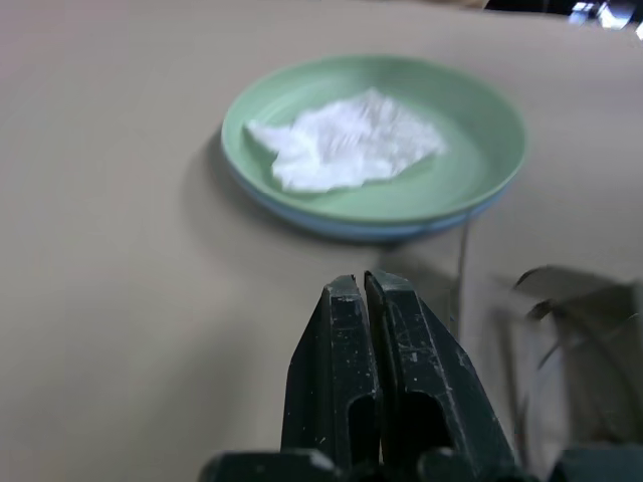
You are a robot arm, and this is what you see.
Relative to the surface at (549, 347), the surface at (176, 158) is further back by 0.09 m.
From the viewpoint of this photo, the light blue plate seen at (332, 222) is 0.20 m away.
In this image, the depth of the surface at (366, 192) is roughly 0.24 m.
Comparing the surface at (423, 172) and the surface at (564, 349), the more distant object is the surface at (423, 172).
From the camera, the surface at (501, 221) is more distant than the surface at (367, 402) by 0.17 m.
